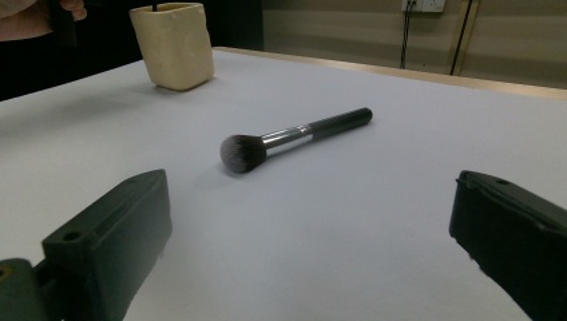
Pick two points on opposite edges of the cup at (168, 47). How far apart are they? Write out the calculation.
True size ≈ 9.6 cm
Edges: (142, 52), (209, 40)
Size in pixels = √((209 − 142)² + (52 − 40)²) = 68 px
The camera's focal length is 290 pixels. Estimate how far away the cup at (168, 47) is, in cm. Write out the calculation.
Distance from the camera = focal length × true size / size in pixels = 290 × 9.6 / 68 = 40.9 cm
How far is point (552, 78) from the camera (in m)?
1.178
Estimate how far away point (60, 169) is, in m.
0.282
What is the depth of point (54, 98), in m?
0.449
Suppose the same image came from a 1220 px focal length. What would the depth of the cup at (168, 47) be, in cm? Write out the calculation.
Distance from the camera = focal length × true size / size in pixels = 1220 × 9.6 / 68 = 172.2 cm
